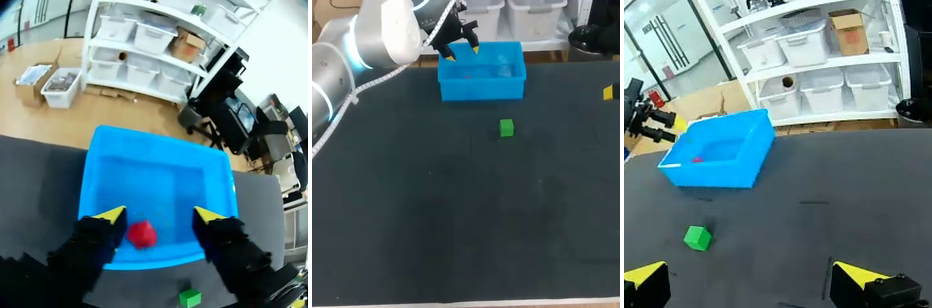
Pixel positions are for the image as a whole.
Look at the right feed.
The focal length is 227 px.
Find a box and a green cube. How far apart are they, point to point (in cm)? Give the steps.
Box: at (720, 166), depth ≈ 38.9 cm
Green cube: at (698, 239), depth ≈ 34.4 cm
Difference in the image plane ≈ 12.2 cm
Depth difference = 38.9 − 34.4 = 4.5 cm
Straight-line distance = √(difference in the image plane² + depth difference²) = √(12.2² + 4.5²) = 13.0 cm
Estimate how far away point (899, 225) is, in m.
0.256
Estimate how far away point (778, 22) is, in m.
1.433
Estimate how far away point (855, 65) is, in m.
1.319
